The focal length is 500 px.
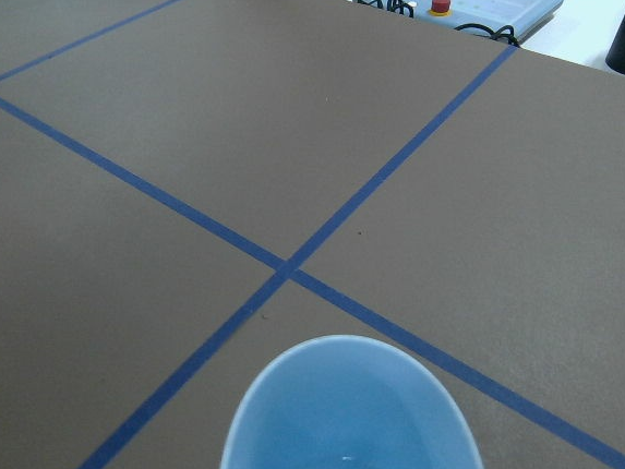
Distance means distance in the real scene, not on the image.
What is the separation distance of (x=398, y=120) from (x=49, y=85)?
337mm

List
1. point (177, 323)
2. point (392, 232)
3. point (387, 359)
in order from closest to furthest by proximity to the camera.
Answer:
point (387, 359) → point (177, 323) → point (392, 232)

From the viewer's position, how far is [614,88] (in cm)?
48.4

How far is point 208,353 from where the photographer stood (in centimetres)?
29.3

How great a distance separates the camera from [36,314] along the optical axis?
31.0cm

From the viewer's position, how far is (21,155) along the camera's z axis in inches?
16.21

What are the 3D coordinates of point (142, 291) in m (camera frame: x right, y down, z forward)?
(-0.110, 0.037, 0.322)

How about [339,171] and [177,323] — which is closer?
[177,323]

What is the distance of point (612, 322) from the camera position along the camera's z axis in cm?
31.2

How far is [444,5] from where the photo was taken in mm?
715

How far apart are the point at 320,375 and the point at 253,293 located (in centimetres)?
16.8

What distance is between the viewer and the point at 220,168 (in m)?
0.403

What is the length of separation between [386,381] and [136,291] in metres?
0.212

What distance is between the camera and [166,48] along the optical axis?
53.4cm

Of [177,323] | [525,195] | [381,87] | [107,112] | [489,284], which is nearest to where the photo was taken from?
[177,323]

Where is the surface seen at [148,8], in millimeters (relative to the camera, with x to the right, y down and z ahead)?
(-197, -272, 599)

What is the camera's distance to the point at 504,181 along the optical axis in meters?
0.395

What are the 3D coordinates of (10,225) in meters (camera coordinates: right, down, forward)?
(-0.219, -0.007, 0.359)

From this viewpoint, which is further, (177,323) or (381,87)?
(381,87)

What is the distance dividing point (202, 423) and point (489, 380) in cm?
16.0

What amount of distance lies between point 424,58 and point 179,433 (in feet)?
1.403

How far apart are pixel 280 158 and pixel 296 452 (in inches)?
10.93

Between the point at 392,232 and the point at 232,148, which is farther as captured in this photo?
the point at 232,148
